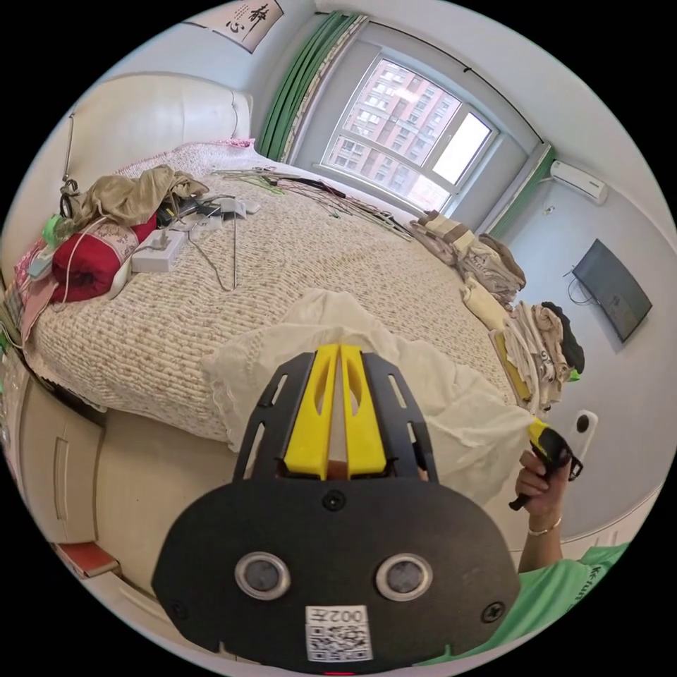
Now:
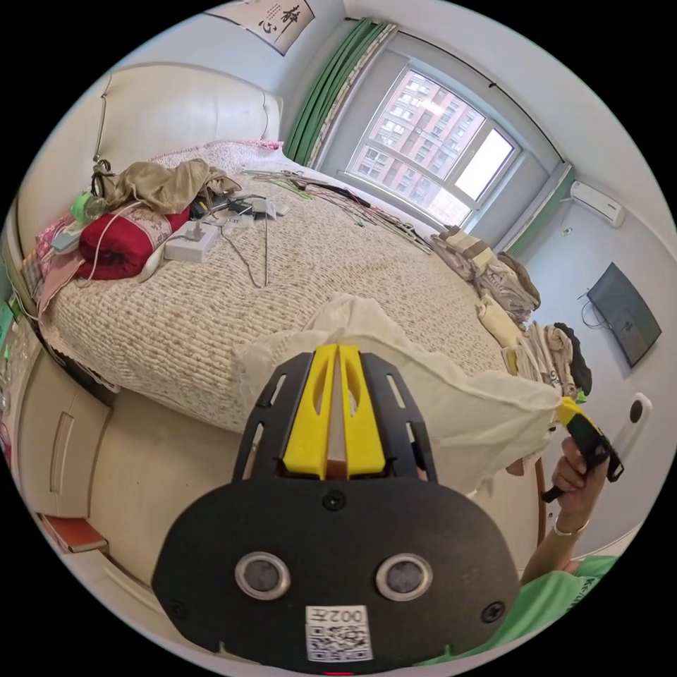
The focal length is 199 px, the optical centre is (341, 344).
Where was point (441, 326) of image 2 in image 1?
[425, 313]
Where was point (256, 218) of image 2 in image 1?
[225, 218]
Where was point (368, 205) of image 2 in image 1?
[343, 196]
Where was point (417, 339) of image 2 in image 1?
[398, 330]
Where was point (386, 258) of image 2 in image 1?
[364, 248]
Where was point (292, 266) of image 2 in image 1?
[261, 265]
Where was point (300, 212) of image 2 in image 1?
[271, 208]
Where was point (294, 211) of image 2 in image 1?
[265, 207]
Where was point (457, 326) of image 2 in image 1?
[441, 313]
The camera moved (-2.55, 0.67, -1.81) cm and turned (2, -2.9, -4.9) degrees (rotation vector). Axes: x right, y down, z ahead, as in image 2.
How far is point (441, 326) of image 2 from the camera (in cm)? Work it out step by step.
Same point in image 1: (425, 313)
Lens distortion: too large to triangulate
Estimated depth ~ 57.5 cm
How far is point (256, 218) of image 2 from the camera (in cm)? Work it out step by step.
Same point in image 1: (225, 218)
Lens distortion: too large to triangulate
Estimated depth ~ 50.0 cm
